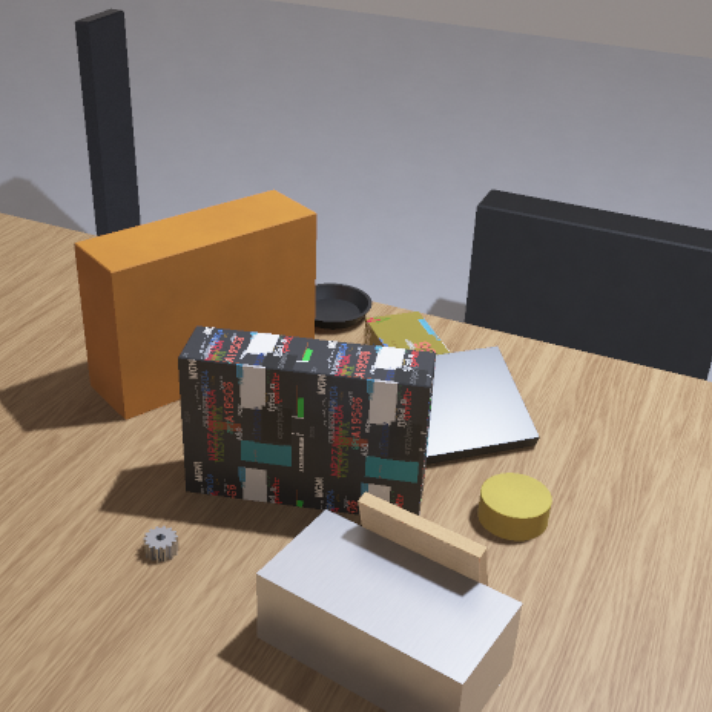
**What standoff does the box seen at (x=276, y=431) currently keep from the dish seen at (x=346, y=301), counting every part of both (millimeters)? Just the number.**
193

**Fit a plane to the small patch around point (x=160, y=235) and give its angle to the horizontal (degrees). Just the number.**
0

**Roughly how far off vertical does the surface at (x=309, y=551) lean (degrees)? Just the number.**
90

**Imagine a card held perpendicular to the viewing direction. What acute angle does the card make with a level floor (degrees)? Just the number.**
58

